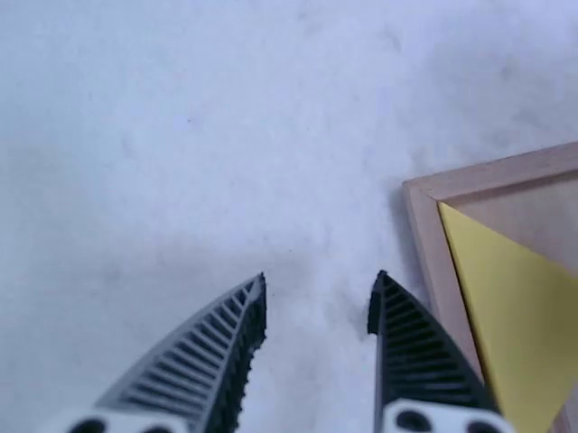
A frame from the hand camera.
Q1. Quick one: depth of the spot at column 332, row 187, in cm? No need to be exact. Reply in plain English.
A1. The depth of the spot at column 332, row 187 is 15 centimetres.

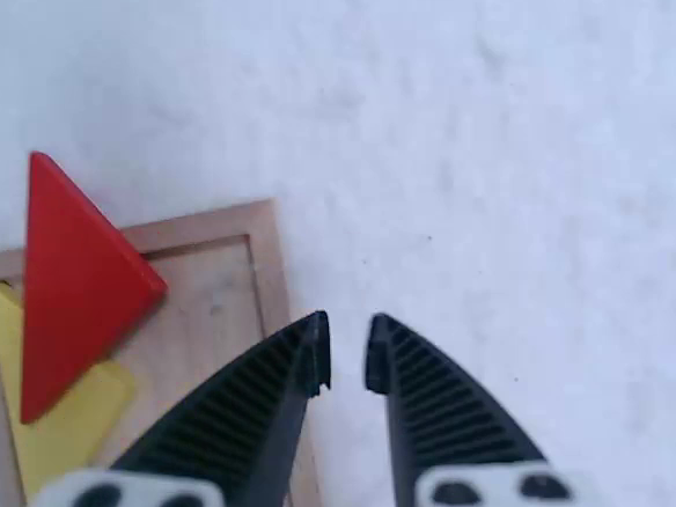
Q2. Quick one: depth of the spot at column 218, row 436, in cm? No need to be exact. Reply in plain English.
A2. The depth of the spot at column 218, row 436 is 9 centimetres.

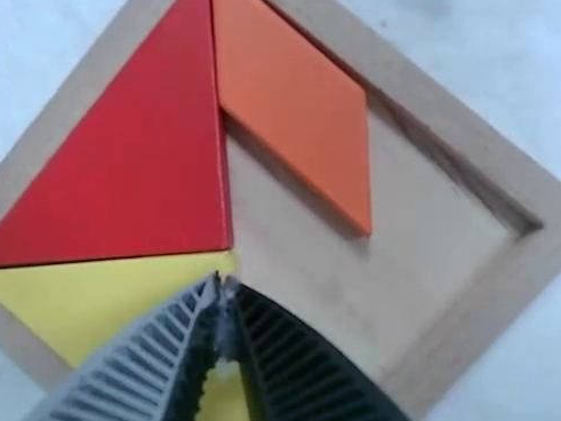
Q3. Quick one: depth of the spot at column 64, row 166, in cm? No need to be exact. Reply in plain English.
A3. The depth of the spot at column 64, row 166 is 12 centimetres.

